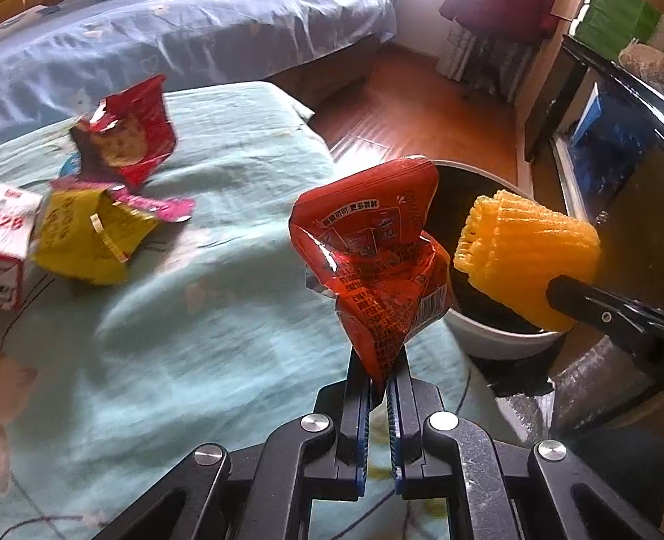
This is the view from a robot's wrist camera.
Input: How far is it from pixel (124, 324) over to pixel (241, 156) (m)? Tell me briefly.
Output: About 0.150 m, straight-line.
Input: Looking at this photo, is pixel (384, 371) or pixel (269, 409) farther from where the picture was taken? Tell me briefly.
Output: Pixel (269, 409), by depth.
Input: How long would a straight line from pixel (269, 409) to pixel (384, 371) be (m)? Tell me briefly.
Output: Close to 0.064 m.
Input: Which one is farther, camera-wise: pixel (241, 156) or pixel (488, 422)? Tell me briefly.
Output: It's pixel (241, 156).
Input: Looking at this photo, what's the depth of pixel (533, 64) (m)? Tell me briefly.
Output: Depth: 1.503 m.
